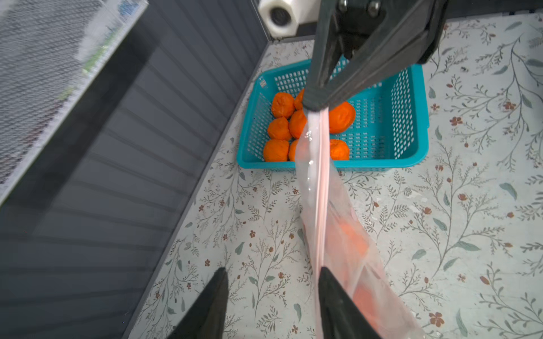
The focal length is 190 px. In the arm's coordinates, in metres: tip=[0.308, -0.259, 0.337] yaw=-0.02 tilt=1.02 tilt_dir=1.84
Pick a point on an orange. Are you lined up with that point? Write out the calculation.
Orange: pixel (278, 128)
Going straight down, the gripper lands at: (345, 276)
Gap right in the image: about -0.098 m
Gap up in the image: about 0.308 m
Image right, in the arm's axes = (cos(yaw), sin(yaw)) = (cos(-0.02), sin(-0.02)) = (1.000, -0.020)
Image up, in the arm's axes = (-sin(yaw), cos(yaw)) = (0.020, 1.000)
Move = gap right * image right + gap up * image up = -0.098 * (1.000, -0.020) + 0.308 * (0.020, 1.000) = (-0.092, 0.310) m
Target = tip + move = (0.308, -0.259) + (-0.092, 0.310) = (0.216, 0.051) m
Distance to move = sqrt((-0.092)^2 + 0.310^2) = 0.323 m
Lined up (within 0.02 m)? 0.323 >= 0.02, so no
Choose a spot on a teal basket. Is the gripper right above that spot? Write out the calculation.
Teal basket: pixel (385, 138)
Going straight down, the gripper lands at: (345, 276)
Gap right in the image: about 0.128 m
Gap up in the image: about 0.247 m
Image right, in the arm's axes = (cos(yaw), sin(yaw)) = (cos(-0.02), sin(-0.02)) = (1.000, -0.020)
Image up, in the arm's axes = (-sin(yaw), cos(yaw)) = (0.020, 1.000)
Move = gap right * image right + gap up * image up = 0.128 * (1.000, -0.020) + 0.247 * (0.020, 1.000) = (0.133, 0.244) m
Target = tip + move = (0.308, -0.259) + (0.133, 0.244) = (0.441, -0.015) m
Distance to move = sqrt(0.133^2 + 0.244^2) = 0.278 m
Lined up (within 0.02 m)? 0.278 >= 0.02, so no
